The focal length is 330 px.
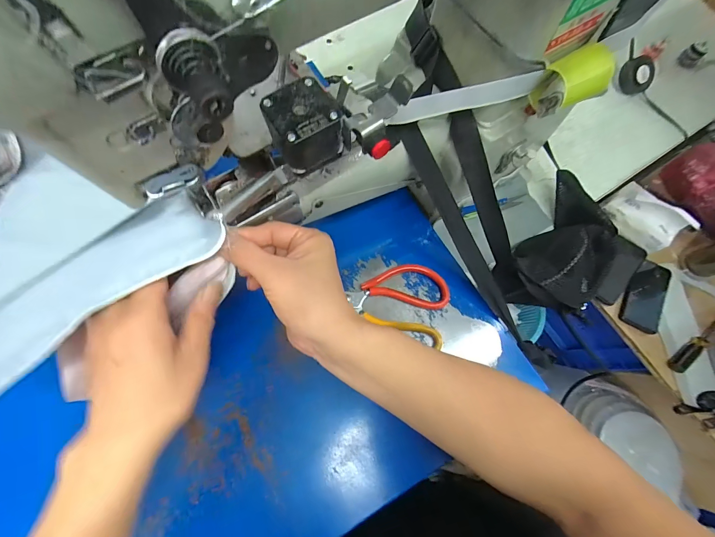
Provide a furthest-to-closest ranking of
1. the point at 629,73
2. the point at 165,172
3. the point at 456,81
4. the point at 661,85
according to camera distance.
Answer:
1. the point at 661,85
2. the point at 629,73
3. the point at 456,81
4. the point at 165,172

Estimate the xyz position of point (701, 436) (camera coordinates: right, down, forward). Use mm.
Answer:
(781, 381, 739)

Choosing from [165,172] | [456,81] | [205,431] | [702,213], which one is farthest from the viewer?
[702,213]

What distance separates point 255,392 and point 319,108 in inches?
12.39

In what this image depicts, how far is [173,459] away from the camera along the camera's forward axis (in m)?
0.35

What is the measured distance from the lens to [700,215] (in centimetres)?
78.9

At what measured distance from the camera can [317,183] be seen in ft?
1.01

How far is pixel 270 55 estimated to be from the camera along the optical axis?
14.9 cm

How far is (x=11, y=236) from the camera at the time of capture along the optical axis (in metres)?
0.35

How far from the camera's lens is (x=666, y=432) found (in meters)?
0.82

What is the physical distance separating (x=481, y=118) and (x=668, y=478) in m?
1.05

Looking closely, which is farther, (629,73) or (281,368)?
(629,73)

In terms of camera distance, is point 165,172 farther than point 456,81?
No

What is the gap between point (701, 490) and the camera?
81.9cm

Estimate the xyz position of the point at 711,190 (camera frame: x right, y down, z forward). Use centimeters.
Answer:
(77.7, -17.0, 71.4)

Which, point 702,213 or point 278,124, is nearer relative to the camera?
point 278,124

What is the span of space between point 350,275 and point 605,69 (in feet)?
1.01

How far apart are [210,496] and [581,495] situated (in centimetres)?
34.6

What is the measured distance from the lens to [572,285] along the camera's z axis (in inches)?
16.21

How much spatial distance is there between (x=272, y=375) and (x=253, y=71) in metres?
0.33

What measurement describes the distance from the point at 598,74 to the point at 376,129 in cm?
19.9

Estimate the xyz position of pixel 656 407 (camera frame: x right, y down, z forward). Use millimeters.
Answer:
(740, 342, 804)

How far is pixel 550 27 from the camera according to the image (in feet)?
0.80
